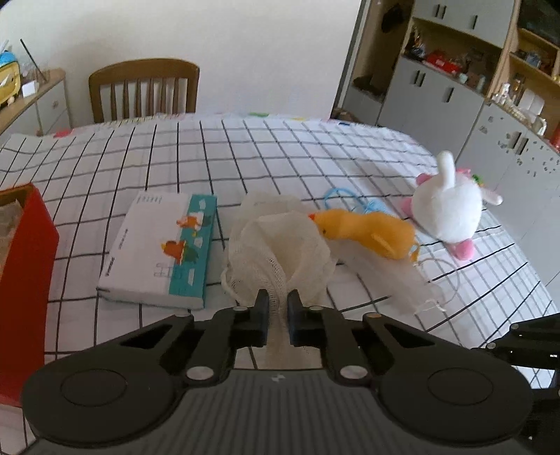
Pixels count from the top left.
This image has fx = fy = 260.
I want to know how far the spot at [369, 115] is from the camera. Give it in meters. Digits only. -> 2.468
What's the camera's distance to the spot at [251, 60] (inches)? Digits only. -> 36.9
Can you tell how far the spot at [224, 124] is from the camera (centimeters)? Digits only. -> 41.1
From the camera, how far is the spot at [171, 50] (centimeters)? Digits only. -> 78.0
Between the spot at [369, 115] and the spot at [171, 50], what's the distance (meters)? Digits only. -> 2.249
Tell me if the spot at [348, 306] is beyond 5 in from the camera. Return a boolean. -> true
